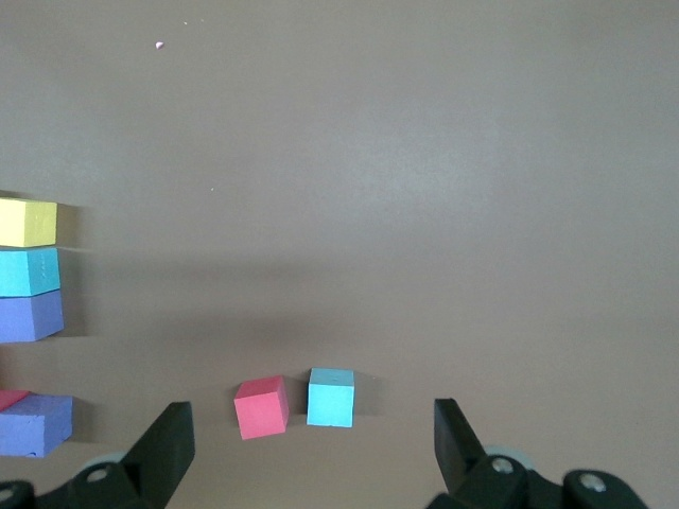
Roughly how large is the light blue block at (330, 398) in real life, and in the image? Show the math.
Real size ≈ 7.6 cm
Edge pixels: (329, 425), (333, 369)
Size in pixels = √((333 - 329)² + (425 - 369)²) = 56 px
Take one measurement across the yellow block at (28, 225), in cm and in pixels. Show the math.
Real size ≈ 5.8 cm
Edge pixels: (28, 200), (28, 246)
Size in pixels = 246 - 200 = 46 px
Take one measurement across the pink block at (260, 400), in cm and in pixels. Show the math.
Real size ≈ 7.4 cm
Edge pixels: (257, 380), (266, 434)
Size in pixels = √((266 - 257)² + (434 - 380)²) = 55 px
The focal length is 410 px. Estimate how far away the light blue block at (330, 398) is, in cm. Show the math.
Depth = focal length · real size / size in pixels = 410 · 7.6 / 56 = 55.6 cm
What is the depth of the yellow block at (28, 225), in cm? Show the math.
Depth = focal length · real size / size in pixels = 410 · 5.8 / 46 = 51.7 cm
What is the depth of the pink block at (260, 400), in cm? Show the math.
Depth = focal length · real size / size in pixels = 410 · 7.4 / 55 = 55.2 cm
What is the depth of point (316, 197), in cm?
57.4
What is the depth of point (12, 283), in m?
0.521
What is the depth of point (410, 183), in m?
0.573
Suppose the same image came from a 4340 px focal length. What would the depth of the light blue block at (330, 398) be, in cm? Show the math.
Depth = focal length · real size / size in pixels = 4340 · 7.6 / 56 = 589.0 cm
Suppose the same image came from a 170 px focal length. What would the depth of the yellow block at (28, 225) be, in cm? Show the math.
Depth = focal length · real size / size in pixels = 170 · 5.8 / 46 = 21.4 cm
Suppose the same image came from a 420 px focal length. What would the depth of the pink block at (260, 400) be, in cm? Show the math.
Depth = focal length · real size / size in pixels = 420 · 7.4 / 55 = 56.5 cm
